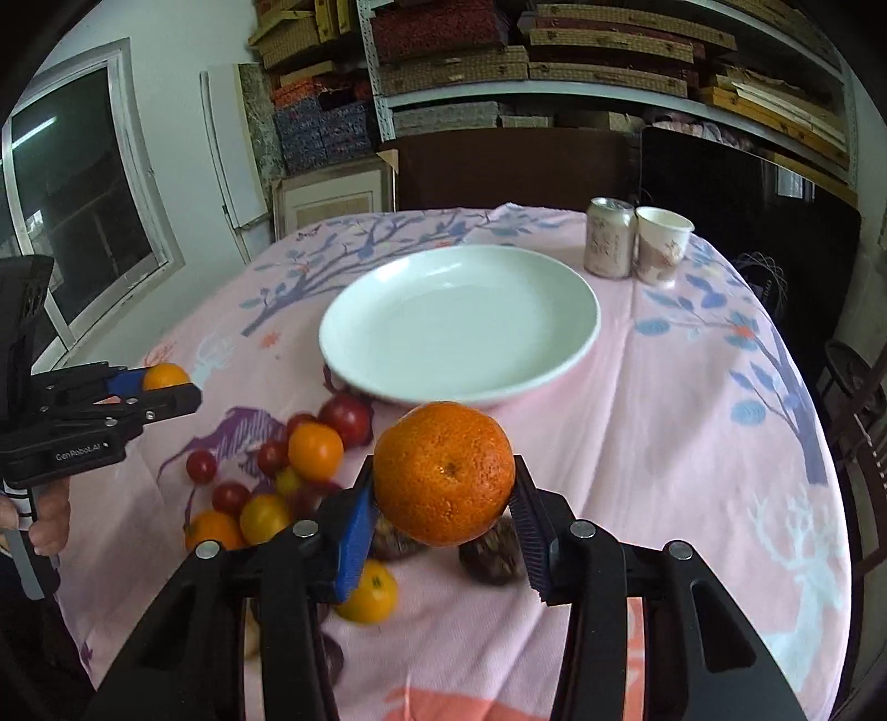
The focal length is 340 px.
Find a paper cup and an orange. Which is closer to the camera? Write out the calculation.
Paper cup: pixel (663, 231), depth: about 29.2 cm
Orange: pixel (444, 464), depth: about 9.3 cm
Comparison: 9.3 < 29.2
Answer: orange
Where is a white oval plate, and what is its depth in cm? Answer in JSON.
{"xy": [466, 324], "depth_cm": 32.9}
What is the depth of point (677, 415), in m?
0.212
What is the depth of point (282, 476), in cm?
20.2
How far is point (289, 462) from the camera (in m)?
0.213
